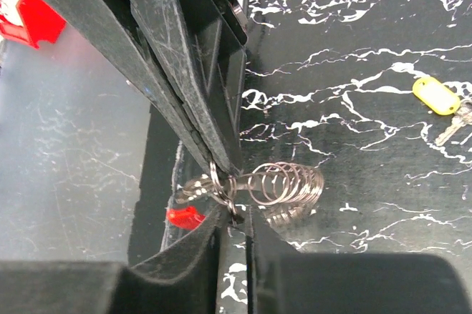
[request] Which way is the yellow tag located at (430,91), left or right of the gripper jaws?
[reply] right
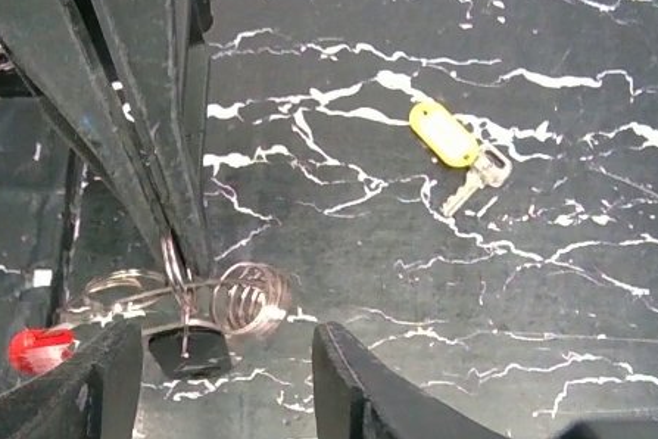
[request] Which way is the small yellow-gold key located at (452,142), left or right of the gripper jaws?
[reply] right
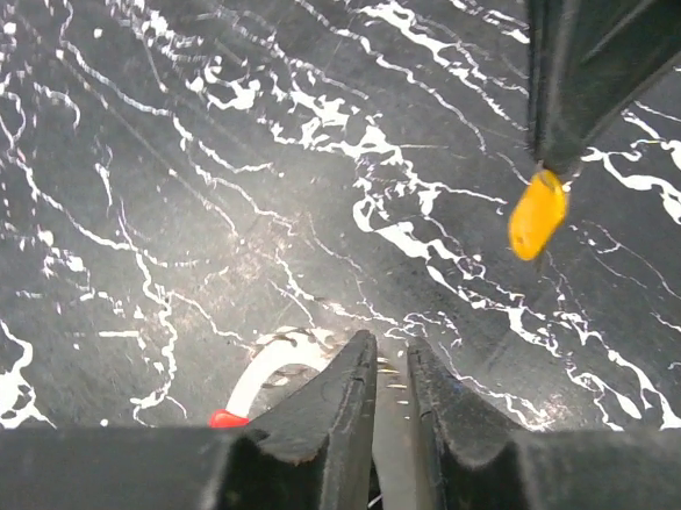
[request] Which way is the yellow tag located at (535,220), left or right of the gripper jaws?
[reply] right
